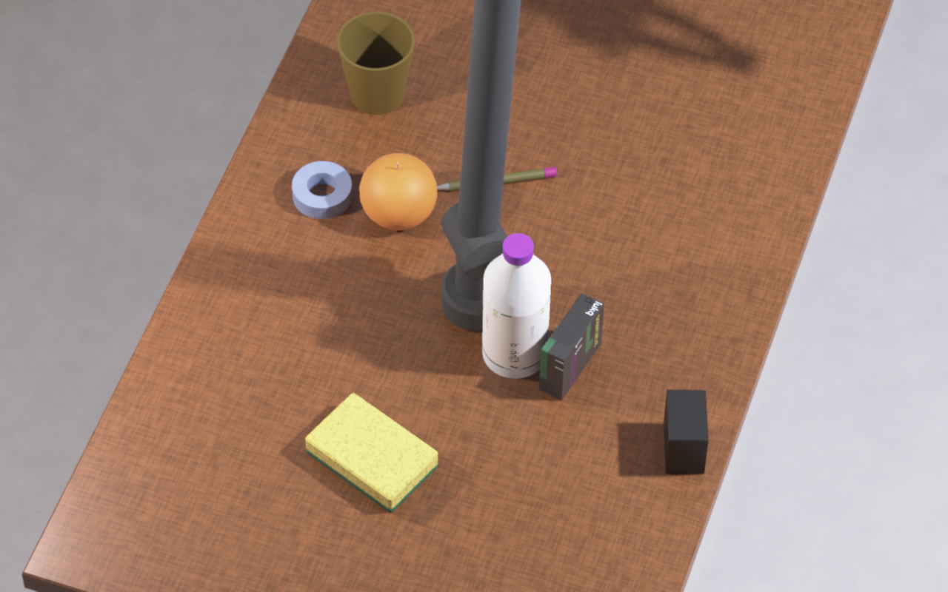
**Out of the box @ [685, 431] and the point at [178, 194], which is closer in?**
the box @ [685, 431]

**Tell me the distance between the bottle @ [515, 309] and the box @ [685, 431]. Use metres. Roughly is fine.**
0.2 m

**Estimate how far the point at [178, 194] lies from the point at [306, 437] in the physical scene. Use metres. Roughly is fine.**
1.4 m

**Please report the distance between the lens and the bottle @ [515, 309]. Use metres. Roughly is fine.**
3.1 m

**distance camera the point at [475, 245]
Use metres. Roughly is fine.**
3.1 m

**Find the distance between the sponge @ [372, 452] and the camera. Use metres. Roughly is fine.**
3.1 m

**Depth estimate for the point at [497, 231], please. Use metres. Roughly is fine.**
3.1 m

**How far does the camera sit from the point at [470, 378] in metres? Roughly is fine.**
3.2 m

